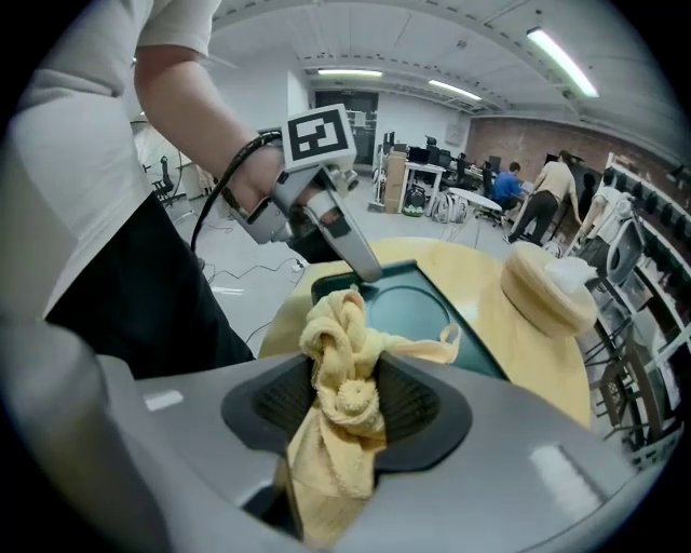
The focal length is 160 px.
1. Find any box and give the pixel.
(416, 308)
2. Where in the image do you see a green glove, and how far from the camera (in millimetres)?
I can't see the green glove here.
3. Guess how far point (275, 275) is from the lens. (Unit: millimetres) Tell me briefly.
Estimated at 1440 millimetres.
